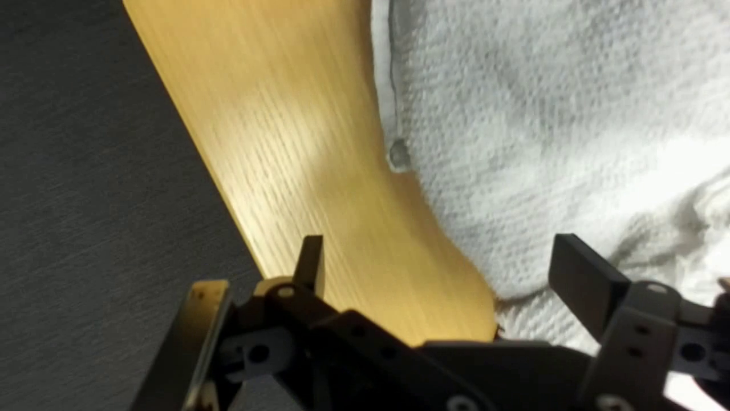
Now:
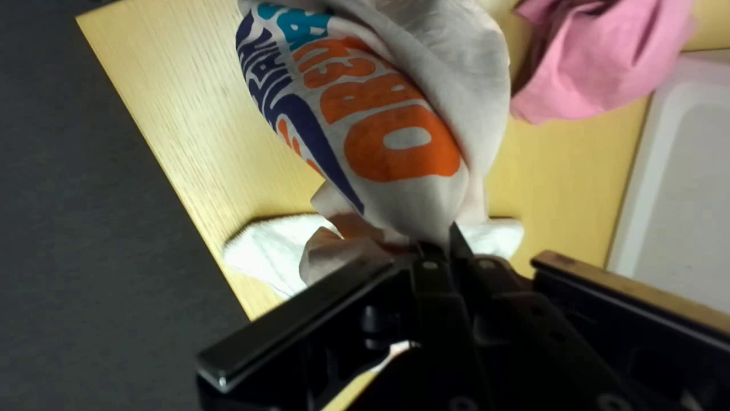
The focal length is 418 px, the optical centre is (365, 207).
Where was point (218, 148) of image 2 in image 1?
[354, 229]
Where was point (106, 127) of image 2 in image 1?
[163, 215]
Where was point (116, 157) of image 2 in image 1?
[172, 248]
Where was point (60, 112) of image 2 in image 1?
[114, 201]
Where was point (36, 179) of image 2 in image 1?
[83, 277]
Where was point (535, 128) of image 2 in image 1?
out of view
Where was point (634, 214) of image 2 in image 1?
out of view
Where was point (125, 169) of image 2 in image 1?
[180, 263]
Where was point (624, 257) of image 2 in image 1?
out of view
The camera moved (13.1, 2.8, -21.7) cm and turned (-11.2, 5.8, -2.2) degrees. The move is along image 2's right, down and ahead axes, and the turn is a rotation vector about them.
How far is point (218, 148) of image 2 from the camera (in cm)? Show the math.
In image 1: (354, 229)
Lens distortion: small
With the camera's turn undone = (354, 229) rotated by (11.2, -5.8, 2.2) degrees = (312, 145)
Parallax in x = 312 - 218 = 94 px
Pixels from centre = 312 - 365 = -53 px
Depth = (focal length * move right - pixels from centre * move ahead) / parallax = (418 * 13.1 - (-53) * (-21.7)) / 94 = (5475.8 - 1150.1) / 94 = 4325.7 / 94 = 46.0 cm
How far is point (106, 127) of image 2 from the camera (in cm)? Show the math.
In image 1: (163, 215)
Lens distortion: small
With the camera's turn undone = (163, 215) rotated by (11.2, -5.8, 2.2) degrees = (105, 121)
Parallax in y = 121 - 127 = -6 px, too small to triangulate
Depth by eye ~ 115.3 cm
